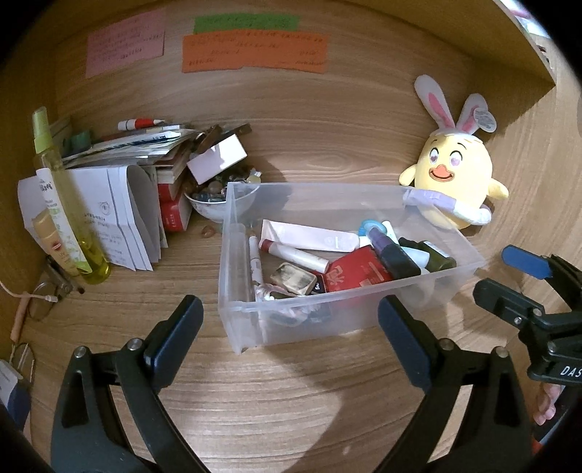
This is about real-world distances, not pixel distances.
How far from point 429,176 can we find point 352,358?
1.002 ft

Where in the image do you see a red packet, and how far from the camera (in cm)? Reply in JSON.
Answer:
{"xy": [358, 273], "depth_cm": 22.1}

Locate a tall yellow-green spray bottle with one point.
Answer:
(66, 203)

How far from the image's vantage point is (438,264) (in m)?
0.203

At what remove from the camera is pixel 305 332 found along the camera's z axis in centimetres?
16.8

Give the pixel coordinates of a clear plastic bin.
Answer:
(367,320)

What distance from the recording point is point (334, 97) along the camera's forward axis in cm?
29.4

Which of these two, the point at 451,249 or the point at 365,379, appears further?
the point at 451,249

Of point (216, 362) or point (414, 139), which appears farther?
point (414, 139)

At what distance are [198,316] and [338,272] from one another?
0.535 feet

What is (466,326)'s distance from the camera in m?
0.189

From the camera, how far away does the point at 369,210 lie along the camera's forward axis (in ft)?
0.986

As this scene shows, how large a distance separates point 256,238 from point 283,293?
90mm

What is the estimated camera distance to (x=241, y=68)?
24.5cm

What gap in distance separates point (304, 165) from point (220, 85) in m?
0.188

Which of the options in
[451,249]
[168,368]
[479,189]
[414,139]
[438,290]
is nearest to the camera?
[168,368]

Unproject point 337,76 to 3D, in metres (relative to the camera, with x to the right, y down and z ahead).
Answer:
(0.070, -0.241, 0.273)

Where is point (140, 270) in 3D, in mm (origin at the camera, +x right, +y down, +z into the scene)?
(-184, 43, 226)

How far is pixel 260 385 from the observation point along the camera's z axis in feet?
0.491

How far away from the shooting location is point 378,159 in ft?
1.229
